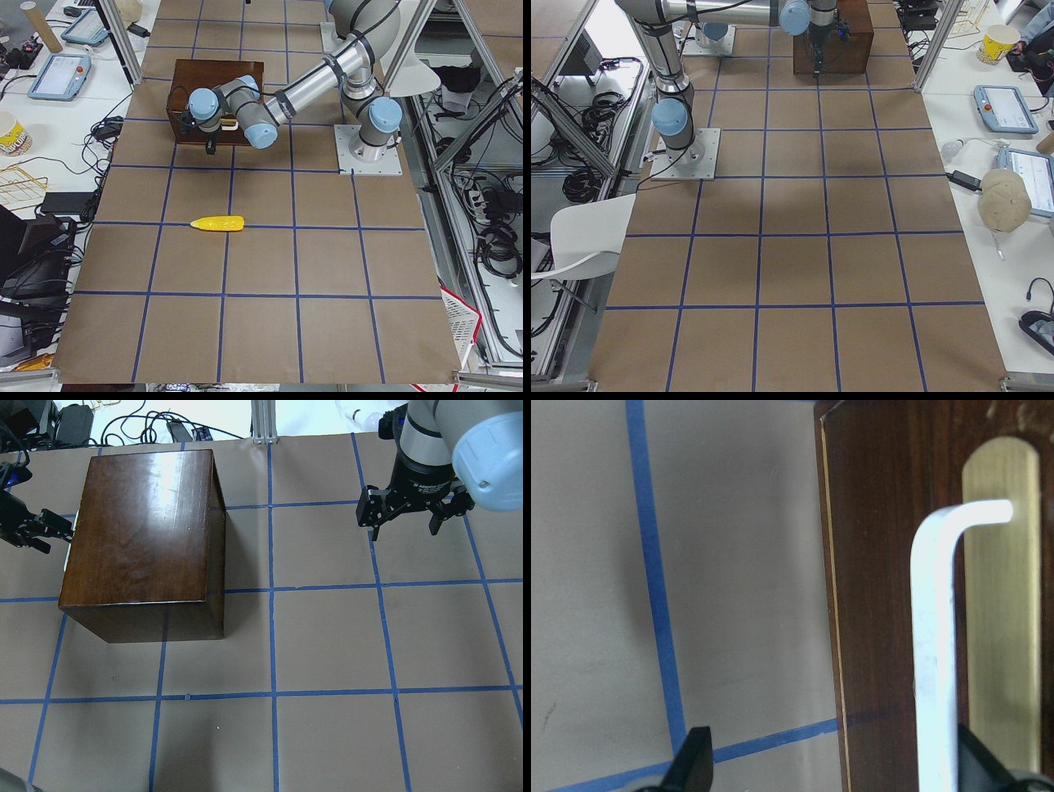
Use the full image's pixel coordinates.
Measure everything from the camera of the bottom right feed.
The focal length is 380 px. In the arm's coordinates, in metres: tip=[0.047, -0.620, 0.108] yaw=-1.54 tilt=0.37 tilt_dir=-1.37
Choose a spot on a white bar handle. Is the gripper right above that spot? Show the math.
White bar handle: at (935, 644)
Where the gripper would land: (755, 672)
Gap right in the picture: about 0.017 m
Gap up in the picture: about 0.044 m
Picture right, in the arm's axes = (cos(yaw), sin(yaw)) = (cos(-1.54), sin(-1.54)) = (0.031, -1.000)
Picture up, in the arm's axes = (-sin(yaw), cos(yaw)) = (1.000, 0.031)
Move = gap right * picture right + gap up * picture up = 0.017 * (0.031, -1.000) + 0.044 * (1.000, 0.031) = (0.045, -0.016) m
Target = tip + move = (0.047, -0.620) + (0.045, -0.016) = (0.092, -0.636) m
Distance to move = sqrt(0.045^2 + (-0.016)^2) = 0.048 m
Lined up (within 0.02 m)? 0.048 >= 0.02, so no
